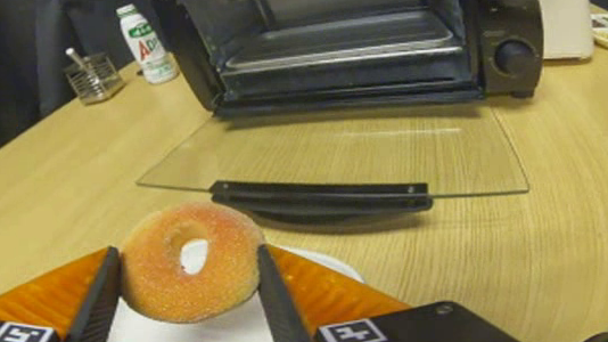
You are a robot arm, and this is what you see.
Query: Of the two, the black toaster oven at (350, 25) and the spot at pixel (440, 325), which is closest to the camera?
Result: spot at pixel (440, 325)
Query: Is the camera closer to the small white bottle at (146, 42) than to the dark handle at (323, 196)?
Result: No
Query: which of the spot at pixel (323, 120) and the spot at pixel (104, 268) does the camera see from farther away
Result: spot at pixel (323, 120)
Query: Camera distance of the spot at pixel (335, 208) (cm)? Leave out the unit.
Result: 23.2
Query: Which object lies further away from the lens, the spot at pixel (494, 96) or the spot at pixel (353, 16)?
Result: spot at pixel (353, 16)
